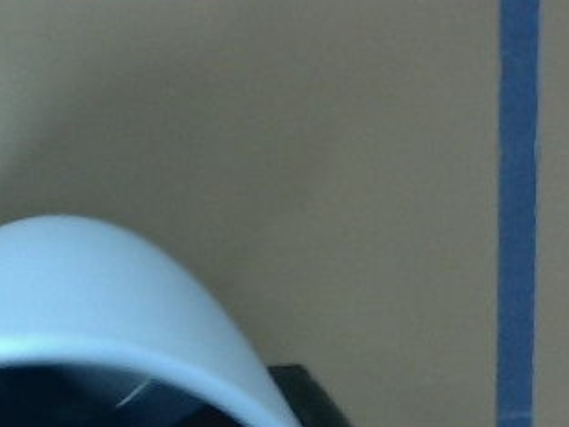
**Question:** I'd like the distance from the camera to the spot at (328,389).
**Answer:** approx. 22 centimeters

**Question:** Measure the straight-line distance from the spot at (422,398) to the spot at (249,229).
**Answer:** approx. 6 centimeters

**Question:** Please tell me the depth of the spot at (422,398) as seen from the camera.
**Answer:** approx. 22 centimeters

